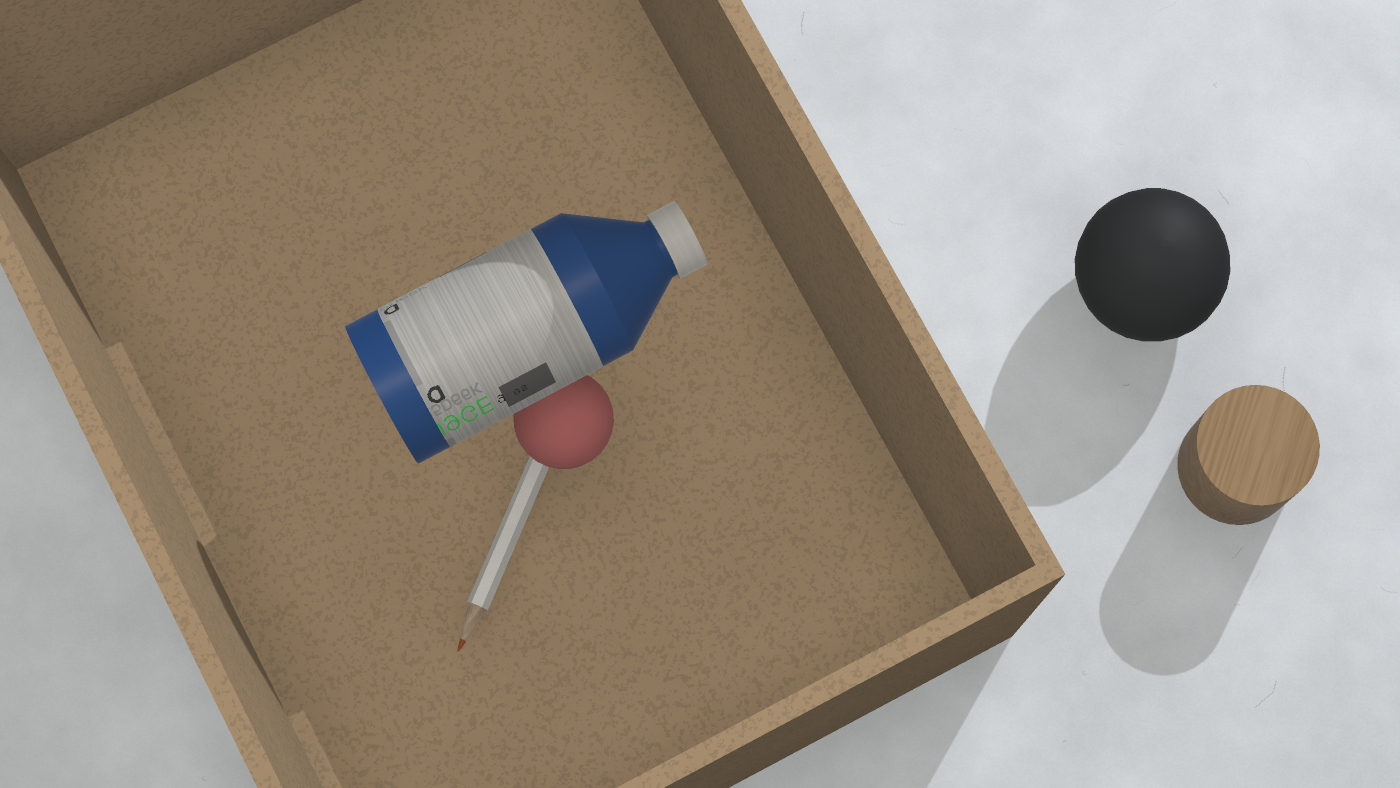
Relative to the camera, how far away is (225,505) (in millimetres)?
1188

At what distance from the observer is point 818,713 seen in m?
1.037

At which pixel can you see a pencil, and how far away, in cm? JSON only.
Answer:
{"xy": [503, 546], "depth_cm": 117.6}

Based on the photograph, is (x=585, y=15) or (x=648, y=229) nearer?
(x=648, y=229)

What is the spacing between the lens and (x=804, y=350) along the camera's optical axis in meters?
1.205

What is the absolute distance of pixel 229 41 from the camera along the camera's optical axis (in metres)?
1.209

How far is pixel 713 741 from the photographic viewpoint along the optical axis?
39.37 inches

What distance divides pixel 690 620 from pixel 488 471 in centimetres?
11.0

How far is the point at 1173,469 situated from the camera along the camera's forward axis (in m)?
1.197

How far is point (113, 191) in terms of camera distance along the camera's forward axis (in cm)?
122.0

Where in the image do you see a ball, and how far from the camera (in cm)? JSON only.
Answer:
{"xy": [567, 425], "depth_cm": 114.6}

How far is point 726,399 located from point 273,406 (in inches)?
7.84

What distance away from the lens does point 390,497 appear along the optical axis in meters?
1.189

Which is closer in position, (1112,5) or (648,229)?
(648,229)

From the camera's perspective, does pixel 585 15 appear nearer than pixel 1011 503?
No

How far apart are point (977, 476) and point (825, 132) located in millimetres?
249

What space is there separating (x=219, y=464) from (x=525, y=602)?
0.485 feet

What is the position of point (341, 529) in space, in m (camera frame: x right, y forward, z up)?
(-0.156, 1.186, -0.059)

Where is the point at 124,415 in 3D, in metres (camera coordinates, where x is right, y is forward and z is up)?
(-0.238, 1.130, -0.009)
